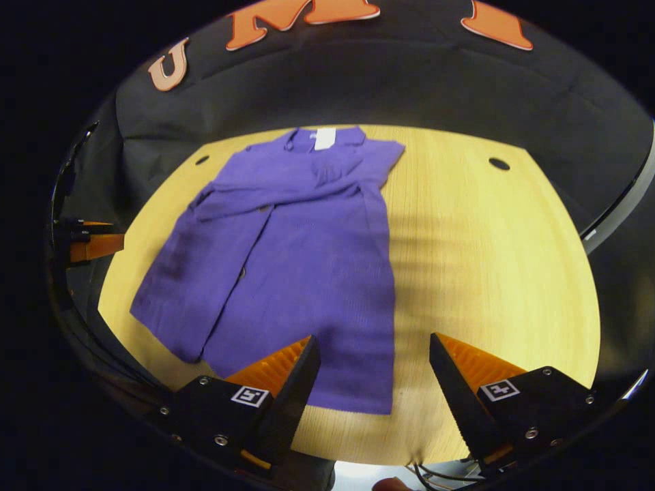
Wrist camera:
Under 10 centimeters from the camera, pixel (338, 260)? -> no
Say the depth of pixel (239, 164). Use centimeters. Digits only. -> 44.3
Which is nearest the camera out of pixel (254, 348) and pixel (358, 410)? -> pixel (358, 410)
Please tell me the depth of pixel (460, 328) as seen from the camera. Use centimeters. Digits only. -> 18.8
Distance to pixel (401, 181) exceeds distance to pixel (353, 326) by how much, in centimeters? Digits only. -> 13.8
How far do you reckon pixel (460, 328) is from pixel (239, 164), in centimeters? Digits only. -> 52.9
